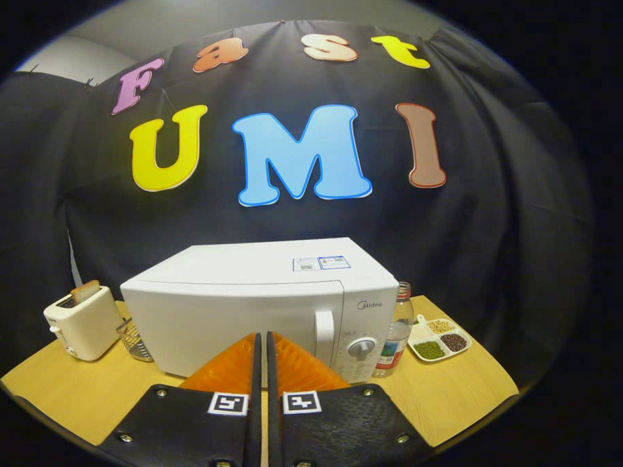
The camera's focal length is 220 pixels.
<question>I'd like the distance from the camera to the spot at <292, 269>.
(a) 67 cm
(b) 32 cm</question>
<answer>(b) 32 cm</answer>
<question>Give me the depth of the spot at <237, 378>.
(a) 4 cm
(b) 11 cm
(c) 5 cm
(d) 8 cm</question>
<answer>(d) 8 cm</answer>
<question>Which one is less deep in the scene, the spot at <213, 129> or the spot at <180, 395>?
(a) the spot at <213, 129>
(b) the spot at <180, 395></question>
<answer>(b) the spot at <180, 395></answer>
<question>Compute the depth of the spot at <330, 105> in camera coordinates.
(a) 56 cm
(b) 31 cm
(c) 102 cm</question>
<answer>(a) 56 cm</answer>
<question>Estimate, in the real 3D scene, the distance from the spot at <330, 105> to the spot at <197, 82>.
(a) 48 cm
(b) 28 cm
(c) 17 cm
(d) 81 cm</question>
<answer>(a) 48 cm</answer>
